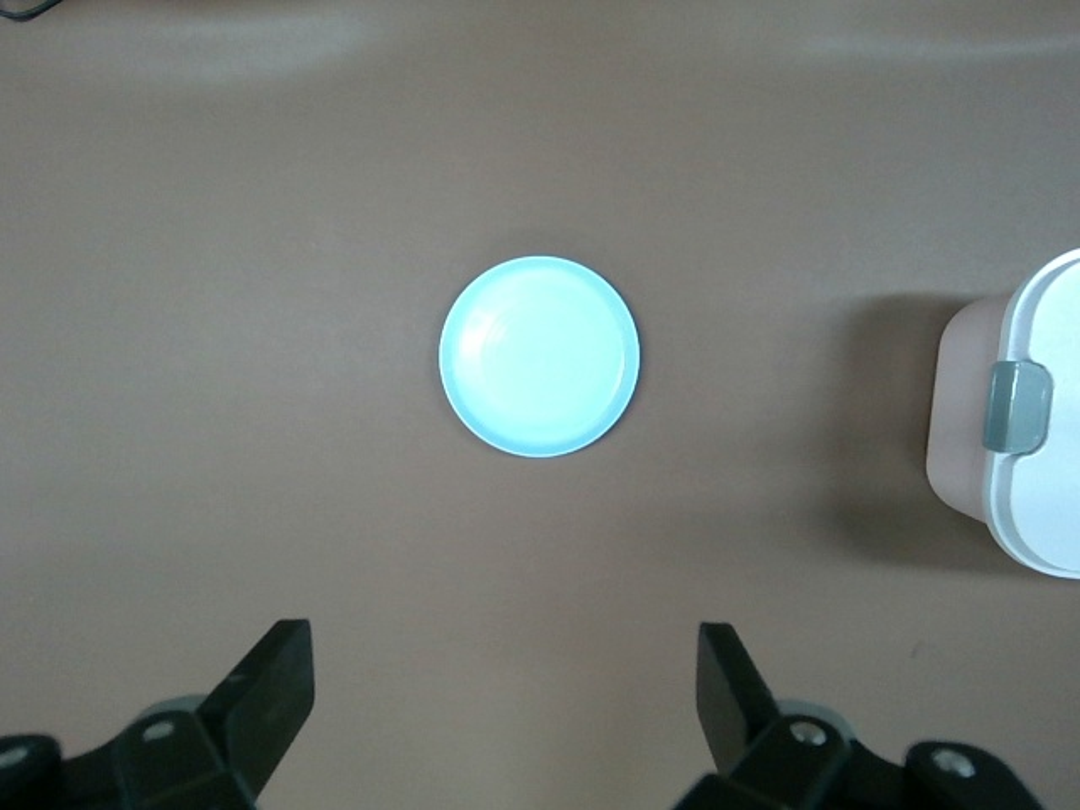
- Which side, right or left, should the arm veer to deliberately nudge the box near (1047, 505)?
- Right
- Would tapping the box near (1047, 505) from the right move it closer to the middle of the image?
- Yes
